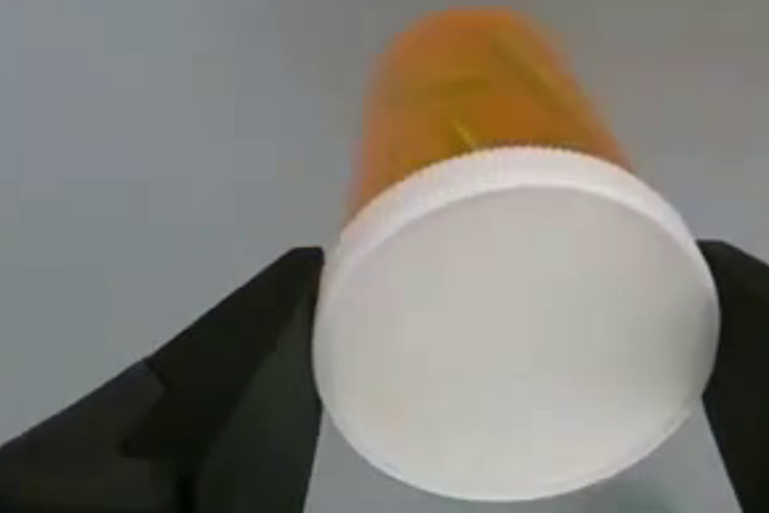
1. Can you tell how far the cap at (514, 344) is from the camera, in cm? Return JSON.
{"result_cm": 9.2}
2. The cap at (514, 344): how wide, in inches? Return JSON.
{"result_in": 1.7}
